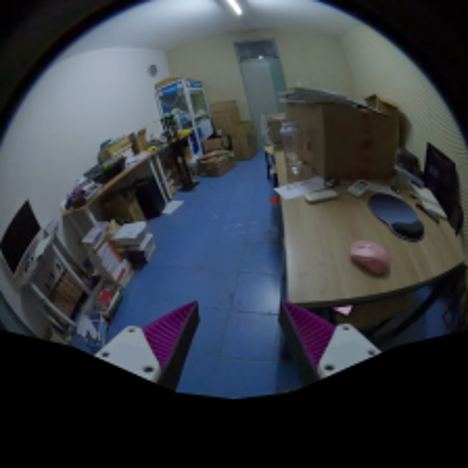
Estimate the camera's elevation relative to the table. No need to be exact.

It's 31 cm up.

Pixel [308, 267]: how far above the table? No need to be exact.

It's 0 cm up.

